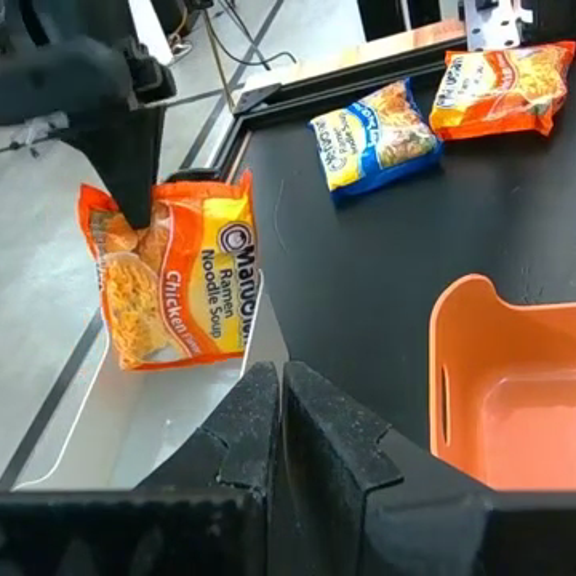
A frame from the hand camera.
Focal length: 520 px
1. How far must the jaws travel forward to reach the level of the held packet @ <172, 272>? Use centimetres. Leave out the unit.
21.2
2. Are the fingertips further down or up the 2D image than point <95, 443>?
up
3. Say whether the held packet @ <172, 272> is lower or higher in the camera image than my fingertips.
higher
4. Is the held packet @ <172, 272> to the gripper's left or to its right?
left
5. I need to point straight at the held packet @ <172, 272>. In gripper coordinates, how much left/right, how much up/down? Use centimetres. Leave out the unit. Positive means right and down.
-4.8, 4.4
